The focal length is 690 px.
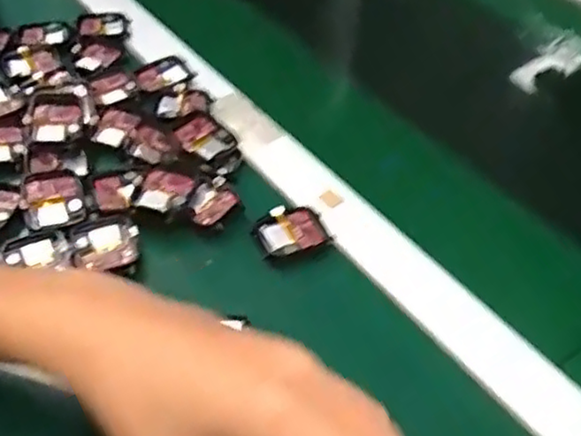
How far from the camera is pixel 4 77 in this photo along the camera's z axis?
1.778 feet

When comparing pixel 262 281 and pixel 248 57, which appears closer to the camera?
pixel 262 281

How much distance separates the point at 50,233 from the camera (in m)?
0.429

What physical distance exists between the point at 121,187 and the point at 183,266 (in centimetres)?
7.8

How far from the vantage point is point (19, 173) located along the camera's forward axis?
46.3 cm

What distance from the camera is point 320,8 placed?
113.9 cm

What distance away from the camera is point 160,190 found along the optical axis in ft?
1.457

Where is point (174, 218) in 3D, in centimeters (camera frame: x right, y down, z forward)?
(-7.3, 0.0, 43.7)

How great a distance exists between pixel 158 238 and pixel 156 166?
0.057 metres

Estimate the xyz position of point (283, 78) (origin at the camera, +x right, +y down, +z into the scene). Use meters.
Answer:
(-0.010, -0.196, 0.966)

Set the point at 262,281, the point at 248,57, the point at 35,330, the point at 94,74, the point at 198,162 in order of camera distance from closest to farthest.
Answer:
1. the point at 35,330
2. the point at 262,281
3. the point at 198,162
4. the point at 94,74
5. the point at 248,57

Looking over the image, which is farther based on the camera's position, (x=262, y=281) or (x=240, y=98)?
(x=240, y=98)

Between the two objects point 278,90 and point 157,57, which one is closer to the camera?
point 157,57

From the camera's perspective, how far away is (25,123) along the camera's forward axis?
0.478 meters

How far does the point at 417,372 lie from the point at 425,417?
0.025 m

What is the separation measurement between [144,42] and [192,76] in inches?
2.79

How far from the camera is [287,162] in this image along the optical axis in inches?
19.40

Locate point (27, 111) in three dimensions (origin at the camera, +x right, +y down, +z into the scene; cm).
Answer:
(-18.3, -7.4, 48.3)

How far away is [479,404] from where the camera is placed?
350mm

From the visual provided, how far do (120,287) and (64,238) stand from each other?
13.1cm

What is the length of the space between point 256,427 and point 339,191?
242 millimetres

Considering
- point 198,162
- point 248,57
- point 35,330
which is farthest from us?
point 248,57

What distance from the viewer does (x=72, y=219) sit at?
0.440 meters
